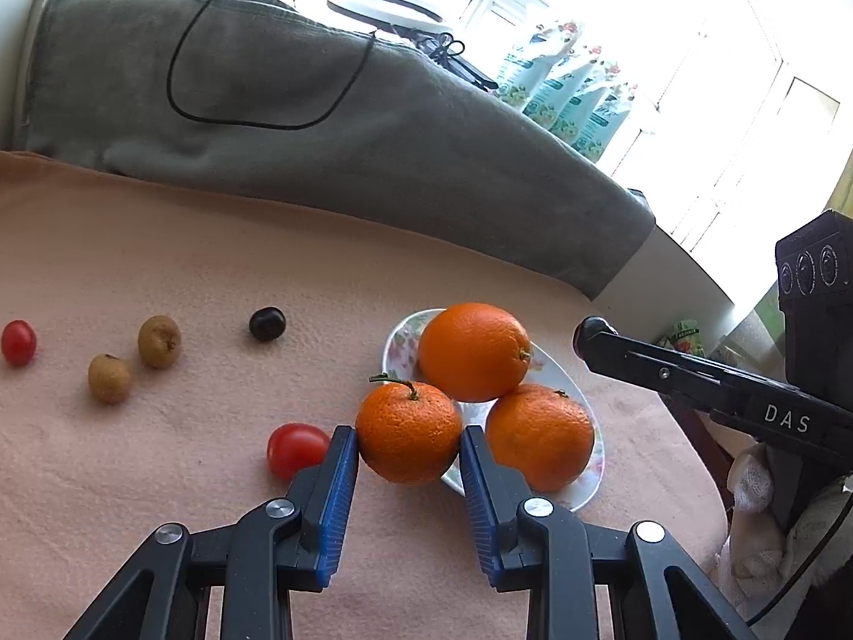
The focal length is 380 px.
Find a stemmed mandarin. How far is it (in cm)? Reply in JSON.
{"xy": [409, 435], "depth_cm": 11.3}
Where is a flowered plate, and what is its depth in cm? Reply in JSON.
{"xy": [398, 343], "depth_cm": 24.9}
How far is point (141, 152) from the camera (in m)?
0.25
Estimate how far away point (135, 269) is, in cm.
21.6
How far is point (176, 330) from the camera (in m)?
0.18
